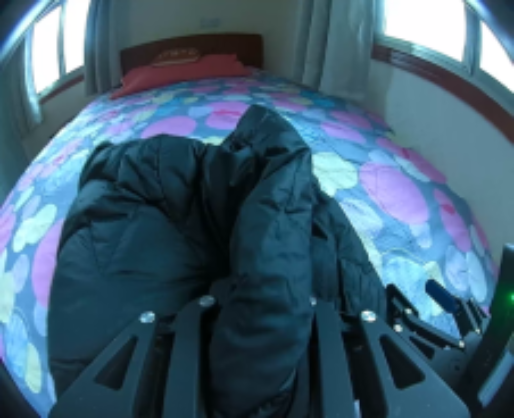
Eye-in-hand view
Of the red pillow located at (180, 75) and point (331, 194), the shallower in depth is point (331, 194).
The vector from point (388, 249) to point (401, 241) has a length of 3.5 cm.
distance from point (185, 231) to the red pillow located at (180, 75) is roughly 121.5 cm
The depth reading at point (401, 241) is 23.5 cm.
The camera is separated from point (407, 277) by 19.7 cm.
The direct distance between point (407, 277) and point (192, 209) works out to 27.8 cm.
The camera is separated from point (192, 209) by 17.6 cm.
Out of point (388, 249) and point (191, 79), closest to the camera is point (388, 249).
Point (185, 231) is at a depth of 17.7 cm.
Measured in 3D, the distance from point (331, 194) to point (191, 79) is 114.2 cm.
